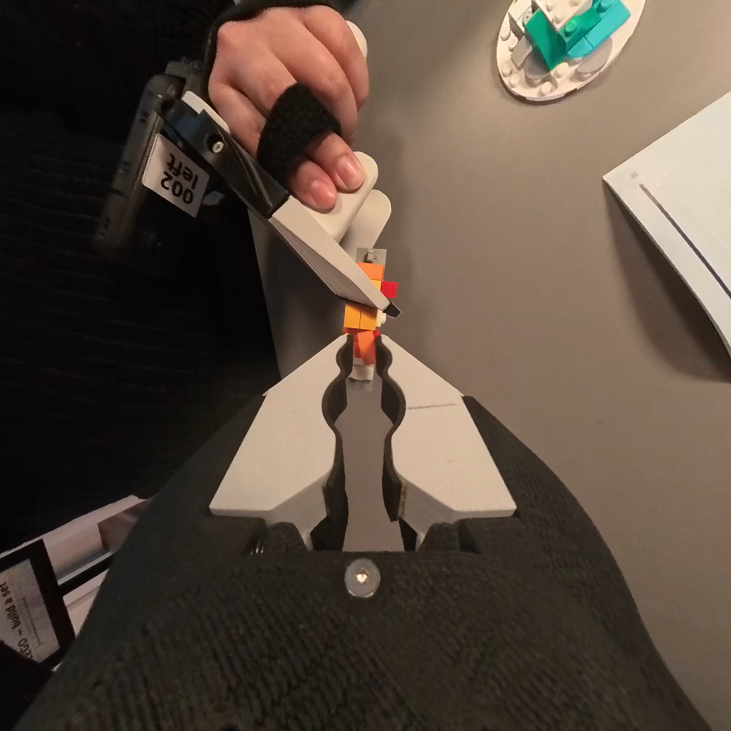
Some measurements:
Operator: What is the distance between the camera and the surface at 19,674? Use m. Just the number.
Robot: 0.161
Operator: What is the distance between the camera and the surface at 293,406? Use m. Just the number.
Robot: 0.092
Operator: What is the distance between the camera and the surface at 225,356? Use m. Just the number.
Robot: 0.277
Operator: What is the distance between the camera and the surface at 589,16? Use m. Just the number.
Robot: 0.146
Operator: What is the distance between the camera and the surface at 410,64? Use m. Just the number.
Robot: 0.199
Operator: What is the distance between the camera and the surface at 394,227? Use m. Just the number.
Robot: 0.222
